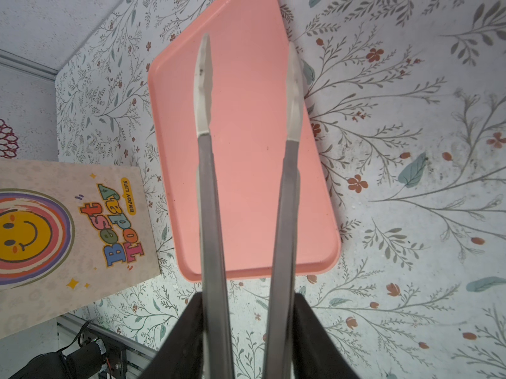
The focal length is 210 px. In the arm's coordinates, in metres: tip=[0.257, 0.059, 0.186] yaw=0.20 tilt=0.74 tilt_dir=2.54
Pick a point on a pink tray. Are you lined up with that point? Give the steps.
Pink tray: pixel (243, 24)
Spot straight below the gripper: (247, 305)
Gap right in the image ≈ -0.107 m
Gap up in the image ≈ 0.272 m
Image right, in the arm's axes = (cos(yaw), sin(yaw)) = (cos(0.20), sin(0.20)) = (0.980, 0.199)
Image up, in the arm's axes = (-sin(yaw), cos(yaw)) = (-0.199, 0.980)
Move = gap right × image right + gap up × image up = -0.107 × (0.980, 0.199) + 0.272 × (-0.199, 0.980) = (-0.159, 0.245) m
Target = tip + move = (0.257, 0.059) + (-0.159, 0.245) = (0.098, 0.304) m
Length of the move = √((-0.159)² + 0.245²) = 0.292 m
Lined up (within 0.02 m)? 0.292 ≥ 0.02, so no
